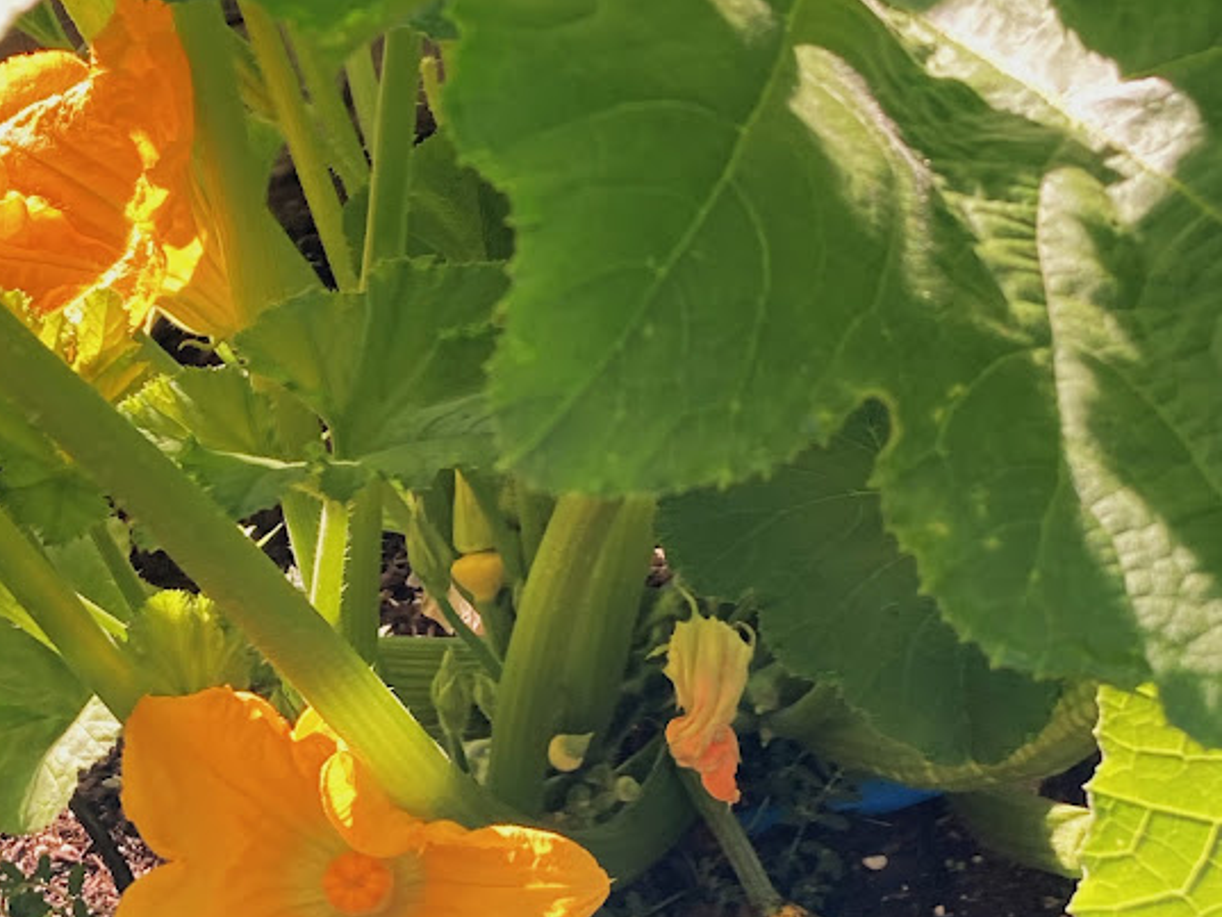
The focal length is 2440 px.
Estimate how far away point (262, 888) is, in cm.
80.1
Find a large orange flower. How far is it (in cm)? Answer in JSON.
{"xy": [317, 915], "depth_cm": 81.5}
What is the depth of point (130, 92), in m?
0.769
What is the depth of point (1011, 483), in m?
0.593
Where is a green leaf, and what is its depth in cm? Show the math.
Pixel: (852, 604)
Endpoints: (724, 490), (1011, 749)
Span in the image = √((1011 - 724)² + (749 - 490)²) = 387 px
Real span ≈ 13.4 cm
Depth = focal length · real span / span in the image = 2440 · 13.4 / 387 = 84.5 cm
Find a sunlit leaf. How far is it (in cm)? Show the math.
Pixel: (392, 365)
Endpoints: (237, 337), (483, 381)
Span in the image = √((483 - 237)² + (381 - 337)²) = 250 px
Real span ≈ 7.7 cm
Depth = focal length · real span / span in the image = 2440 · 7.7 / 250 = 75.2 cm
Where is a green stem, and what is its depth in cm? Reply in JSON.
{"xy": [178, 524], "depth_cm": 68.8}
